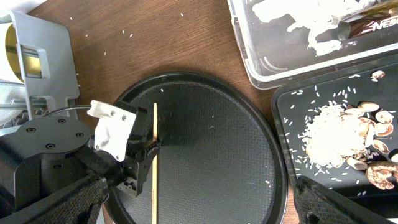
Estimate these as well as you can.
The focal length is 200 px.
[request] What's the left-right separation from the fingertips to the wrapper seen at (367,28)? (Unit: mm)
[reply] It's 206 mm to the right.
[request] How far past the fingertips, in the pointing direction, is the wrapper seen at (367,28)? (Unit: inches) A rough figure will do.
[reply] It's 8 in.
